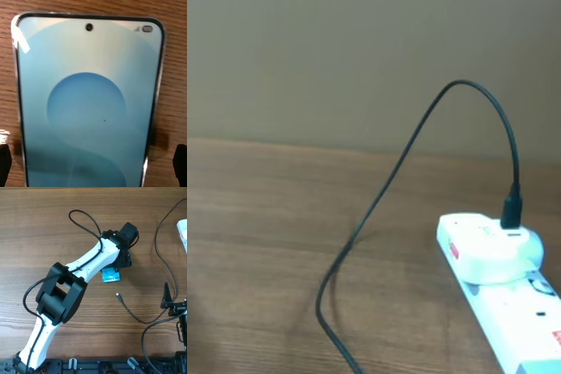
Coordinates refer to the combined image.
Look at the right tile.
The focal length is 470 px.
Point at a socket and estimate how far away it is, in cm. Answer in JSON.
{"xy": [525, 331], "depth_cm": 31.7}
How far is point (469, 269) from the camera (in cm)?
36.1
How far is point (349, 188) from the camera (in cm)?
54.1
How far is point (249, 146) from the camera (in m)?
0.631
